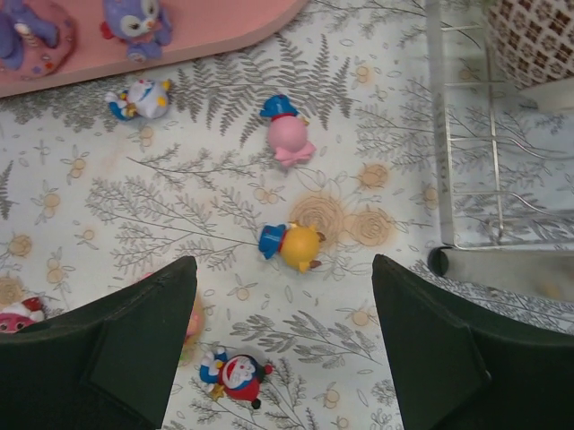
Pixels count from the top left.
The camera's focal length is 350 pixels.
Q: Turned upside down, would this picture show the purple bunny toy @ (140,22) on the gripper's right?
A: yes
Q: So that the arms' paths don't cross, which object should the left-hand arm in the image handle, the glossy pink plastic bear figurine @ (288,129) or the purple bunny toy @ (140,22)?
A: the purple bunny toy
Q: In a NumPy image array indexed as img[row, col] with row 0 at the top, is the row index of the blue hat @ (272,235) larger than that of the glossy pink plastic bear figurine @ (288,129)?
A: yes
